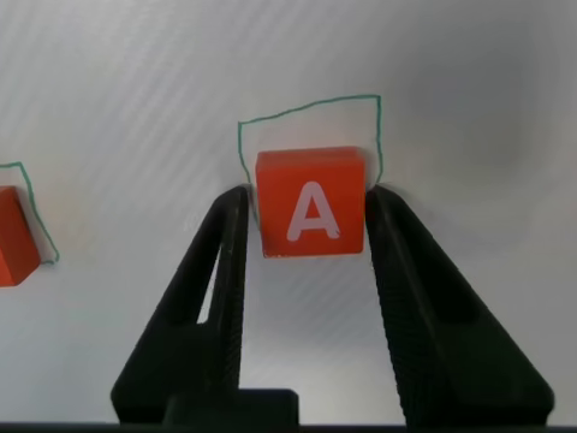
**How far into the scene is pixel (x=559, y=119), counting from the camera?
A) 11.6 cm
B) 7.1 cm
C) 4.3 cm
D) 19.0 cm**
A)

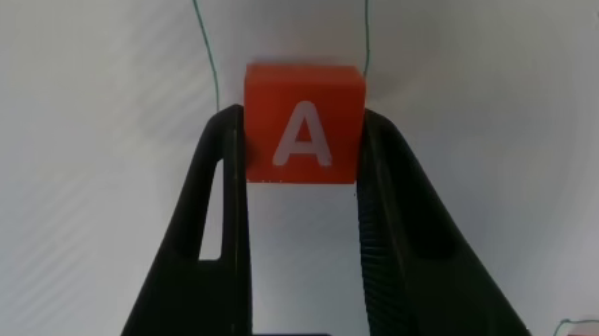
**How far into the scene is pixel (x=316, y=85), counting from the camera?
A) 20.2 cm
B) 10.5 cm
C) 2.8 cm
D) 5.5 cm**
B)

